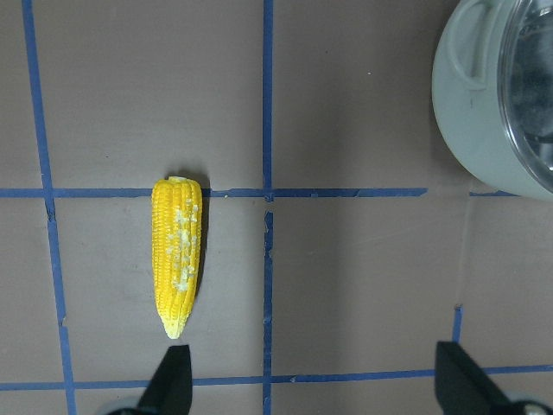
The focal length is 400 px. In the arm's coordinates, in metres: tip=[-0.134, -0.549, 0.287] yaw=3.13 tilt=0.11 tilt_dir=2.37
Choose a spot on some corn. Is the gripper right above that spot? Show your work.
Corn: at (177, 194)
Going straight down, the gripper lands at: (270, 210)
Offset right in the picture ≈ -0.095 m
Offset up in the picture ≈ 0.028 m
Picture right, in the arm's axes = (cos(yaw), sin(yaw)) = (cos(3.13), sin(3.13)) = (-1.000, 0.012)
Picture up, in the arm's axes = (-sin(yaw), cos(yaw)) = (-0.012, -1.000)
Move = offset right * picture right + offset up * picture up = -0.095 * (-1.000, 0.012) + 0.028 * (-0.012, -1.000) = (0.095, -0.029) m
Target = tip + move = (-0.134, -0.549) + (0.095, -0.029) = (-0.039, -0.578) m
Length of the move = sqrt(0.095^2 + (-0.029)^2) = 0.099 m
Lined up (within 0.02 m)? 0.099 >= 0.02, so no
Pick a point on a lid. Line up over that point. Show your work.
Lid: at (527, 140)
Going straight down, the gripper lands at: (270, 210)
Offset right in the picture ≈ 0.218 m
Offset up in the picture ≈ 0.077 m
Picture right, in the arm's axes = (cos(yaw), sin(yaw)) = (cos(3.13), sin(3.13)) = (-1.000, 0.012)
Picture up, in the arm's axes = (-sin(yaw), cos(yaw)) = (-0.012, -1.000)
Move = offset right * picture right + offset up * picture up = 0.218 * (-1.000, 0.012) + 0.077 * (-0.012, -1.000) = (-0.219, -0.074) m
Target = tip + move = (-0.134, -0.549) + (-0.219, -0.074) = (-0.353, -0.623) m
Length of the move = sqrt((-0.219)^2 + (-0.074)^2) = 0.231 m
Already lined up (within 0.02 m)? 0.231 >= 0.02, so no
